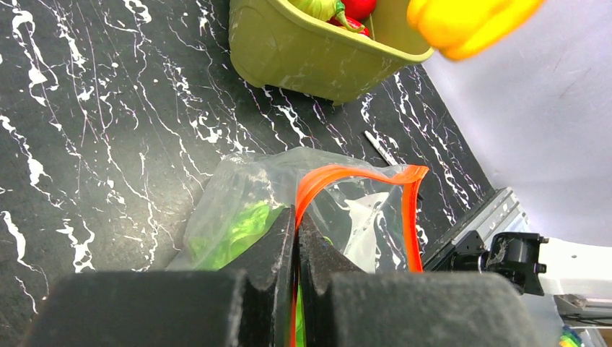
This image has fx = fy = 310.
end effector lateral offset to the yellow-orange pepper (centimetres) = right 11.4
axial distance tip to the olive-green tub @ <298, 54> (centimetres) = 28.1
lens-to-yellow-orange pepper distance (centimetres) = 21.5
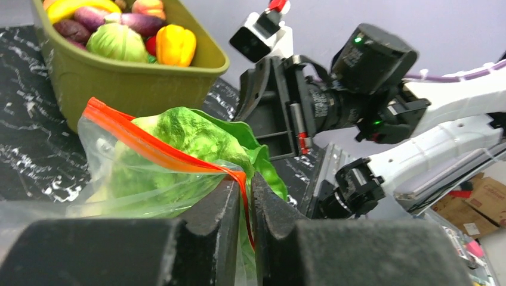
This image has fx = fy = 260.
end effector lateral offset to the yellow-orange pepper (centimetres) = left 14.1
axial distance tip to the yellow-orange pepper (centimetres) = 39.6
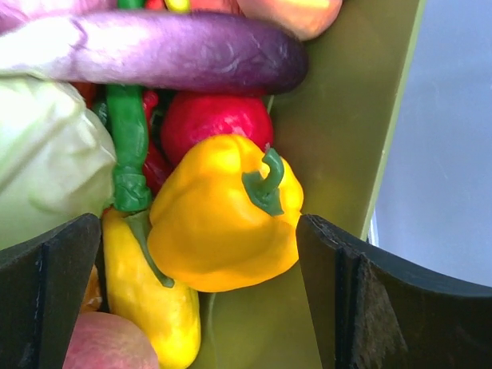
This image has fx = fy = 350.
end effector lateral offset to the yellow-orange toy pepper @ <228, 201> (centimetres) = right 1.4
axial distance tip to the yellow-orange toy pepper @ <228, 201> (centimetres) = 0.7
